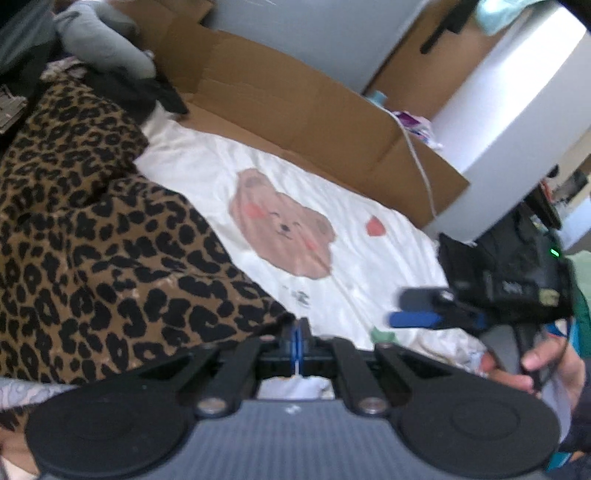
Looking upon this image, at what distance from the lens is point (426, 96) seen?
2.263 feet

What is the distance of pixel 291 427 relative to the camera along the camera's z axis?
5.3 centimetres

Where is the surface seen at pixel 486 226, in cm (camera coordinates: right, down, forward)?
(59.0, -11.3, 68.6)

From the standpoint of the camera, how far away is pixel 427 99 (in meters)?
0.697

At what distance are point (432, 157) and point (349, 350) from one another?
60.2cm

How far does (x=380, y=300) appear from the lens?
467mm

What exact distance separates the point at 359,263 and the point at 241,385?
0.452 m

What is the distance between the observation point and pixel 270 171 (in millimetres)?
523

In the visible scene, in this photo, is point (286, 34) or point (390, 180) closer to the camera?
point (286, 34)

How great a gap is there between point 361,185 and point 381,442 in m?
0.656

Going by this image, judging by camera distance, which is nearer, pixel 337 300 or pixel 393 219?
pixel 337 300

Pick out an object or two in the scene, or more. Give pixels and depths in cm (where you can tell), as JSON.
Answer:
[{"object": "white cabinet", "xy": [517, 122]}, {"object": "white cable", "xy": [425, 178]}, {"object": "leopard-print garment", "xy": [92, 240]}, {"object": "white bear-print bedsheet", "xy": [330, 187], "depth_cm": 58.7}, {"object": "flattened cardboard box", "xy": [295, 100], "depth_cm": 52.4}]

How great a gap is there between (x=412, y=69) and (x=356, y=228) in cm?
57.5

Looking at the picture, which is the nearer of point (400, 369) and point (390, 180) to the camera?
point (400, 369)

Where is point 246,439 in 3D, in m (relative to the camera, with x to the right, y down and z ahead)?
(-0.010, 0.037, 0.048)

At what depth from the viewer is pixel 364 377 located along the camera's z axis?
0.072m

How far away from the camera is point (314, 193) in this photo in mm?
544

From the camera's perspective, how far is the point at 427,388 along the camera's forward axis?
0.063m
